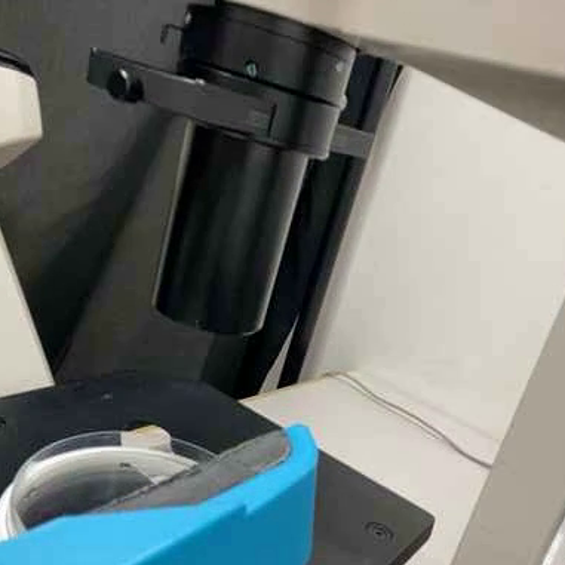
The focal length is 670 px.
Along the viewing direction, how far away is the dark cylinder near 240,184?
22.7 cm or so.

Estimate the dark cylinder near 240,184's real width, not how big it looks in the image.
Something like 4.1 cm.

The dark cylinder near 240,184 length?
I'd guess 6.9 cm.

